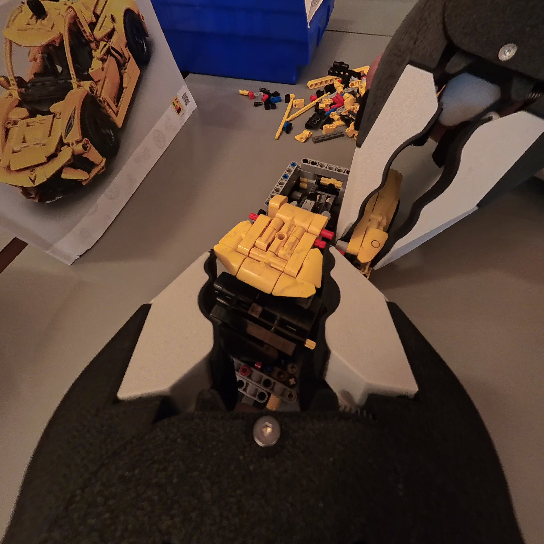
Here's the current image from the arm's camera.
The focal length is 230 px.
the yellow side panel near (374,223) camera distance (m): 0.164
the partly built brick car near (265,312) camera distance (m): 0.142
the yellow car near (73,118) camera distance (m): 0.190
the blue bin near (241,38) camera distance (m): 0.308
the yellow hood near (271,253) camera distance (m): 0.139
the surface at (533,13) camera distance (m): 0.091
